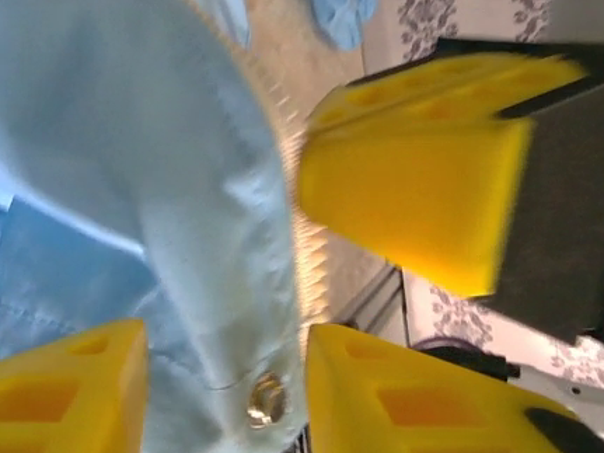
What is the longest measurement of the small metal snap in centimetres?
Approximately 1.0 centimeters.
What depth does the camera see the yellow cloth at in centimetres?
Yellow cloth not found.
